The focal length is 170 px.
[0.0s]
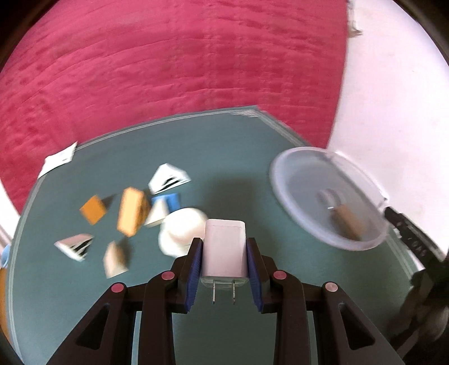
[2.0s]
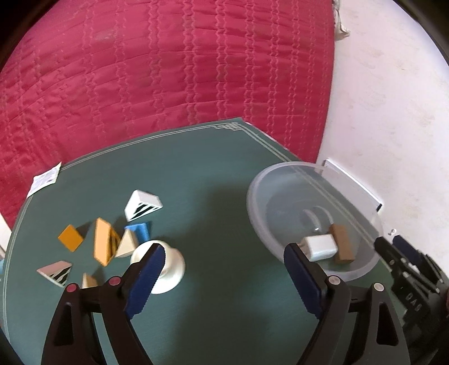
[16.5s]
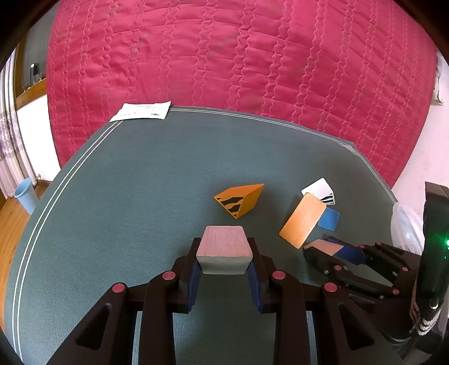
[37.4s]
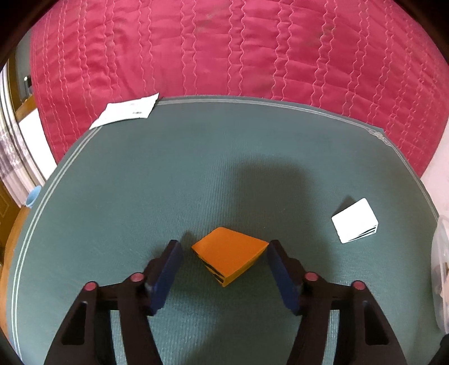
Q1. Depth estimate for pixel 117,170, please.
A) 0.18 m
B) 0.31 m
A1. A

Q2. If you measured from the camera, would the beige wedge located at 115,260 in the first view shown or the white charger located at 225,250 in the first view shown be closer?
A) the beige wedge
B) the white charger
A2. B

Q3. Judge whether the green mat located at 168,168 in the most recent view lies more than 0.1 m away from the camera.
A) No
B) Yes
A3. B

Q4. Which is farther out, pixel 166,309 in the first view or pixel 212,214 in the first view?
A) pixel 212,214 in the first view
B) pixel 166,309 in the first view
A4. A

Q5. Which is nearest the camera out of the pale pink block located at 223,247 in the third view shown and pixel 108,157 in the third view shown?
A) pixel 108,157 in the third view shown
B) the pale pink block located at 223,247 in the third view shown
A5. B

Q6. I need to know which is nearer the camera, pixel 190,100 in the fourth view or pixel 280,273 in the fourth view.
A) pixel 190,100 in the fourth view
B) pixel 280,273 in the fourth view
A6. B

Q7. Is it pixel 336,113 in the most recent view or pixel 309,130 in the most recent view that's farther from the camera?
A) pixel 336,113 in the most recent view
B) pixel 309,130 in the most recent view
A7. A

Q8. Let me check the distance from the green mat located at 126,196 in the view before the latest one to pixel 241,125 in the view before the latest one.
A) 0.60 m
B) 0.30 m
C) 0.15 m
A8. B

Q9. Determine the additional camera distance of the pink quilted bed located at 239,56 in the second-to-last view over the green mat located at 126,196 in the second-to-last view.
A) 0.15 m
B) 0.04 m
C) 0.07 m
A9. A

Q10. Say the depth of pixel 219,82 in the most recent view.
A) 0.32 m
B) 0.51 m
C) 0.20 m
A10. A

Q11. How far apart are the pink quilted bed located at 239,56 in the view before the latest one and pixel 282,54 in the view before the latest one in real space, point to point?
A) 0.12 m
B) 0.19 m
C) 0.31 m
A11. A

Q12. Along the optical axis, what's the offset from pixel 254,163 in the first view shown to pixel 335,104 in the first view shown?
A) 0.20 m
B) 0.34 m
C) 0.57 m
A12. B

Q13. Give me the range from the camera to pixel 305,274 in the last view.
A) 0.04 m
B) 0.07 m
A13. B

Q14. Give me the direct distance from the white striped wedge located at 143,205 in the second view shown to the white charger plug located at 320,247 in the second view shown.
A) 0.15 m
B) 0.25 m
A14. B

